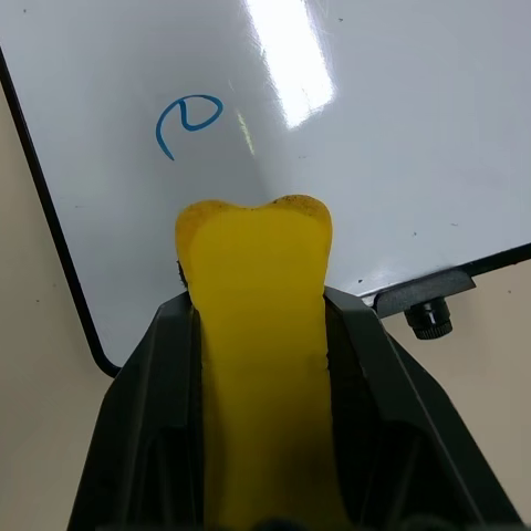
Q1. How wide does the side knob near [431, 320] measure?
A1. 1.4 cm

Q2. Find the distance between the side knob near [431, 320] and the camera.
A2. The side knob near [431, 320] sits about 15.5 cm away.

